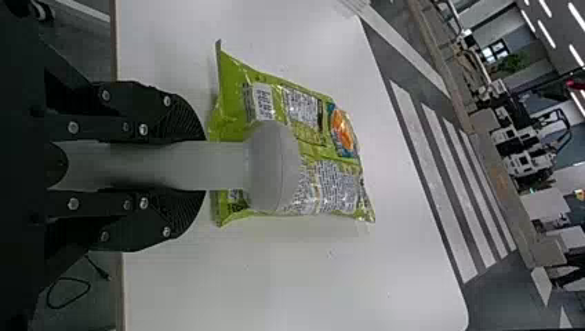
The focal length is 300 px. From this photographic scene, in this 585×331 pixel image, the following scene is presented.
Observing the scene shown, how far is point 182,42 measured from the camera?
317 millimetres

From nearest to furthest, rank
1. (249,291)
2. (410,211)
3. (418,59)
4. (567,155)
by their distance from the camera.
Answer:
(249,291)
(410,211)
(418,59)
(567,155)

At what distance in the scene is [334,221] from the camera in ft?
1.24

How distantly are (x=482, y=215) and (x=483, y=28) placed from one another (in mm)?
11986

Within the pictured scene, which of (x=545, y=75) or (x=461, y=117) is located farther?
(x=545, y=75)

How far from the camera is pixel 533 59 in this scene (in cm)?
1175.8

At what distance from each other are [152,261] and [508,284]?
4851mm

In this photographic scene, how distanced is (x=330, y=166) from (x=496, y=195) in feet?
21.24

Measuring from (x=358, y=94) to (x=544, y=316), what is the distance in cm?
606.2

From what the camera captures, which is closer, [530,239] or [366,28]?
[366,28]

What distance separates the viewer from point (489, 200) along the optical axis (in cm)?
499.1

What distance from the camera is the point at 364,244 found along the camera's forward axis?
0.41 metres

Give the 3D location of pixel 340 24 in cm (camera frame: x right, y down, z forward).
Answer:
(9.9, -32.3, 68.7)

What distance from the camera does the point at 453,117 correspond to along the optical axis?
5.50 meters

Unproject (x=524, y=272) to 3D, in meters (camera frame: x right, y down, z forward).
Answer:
(3.746, 1.783, 4.885)

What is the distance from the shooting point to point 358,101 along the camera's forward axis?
1.917 ft

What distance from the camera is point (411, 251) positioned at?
1.628 ft

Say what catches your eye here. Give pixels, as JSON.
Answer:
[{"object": "green bag", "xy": [242, 120]}]
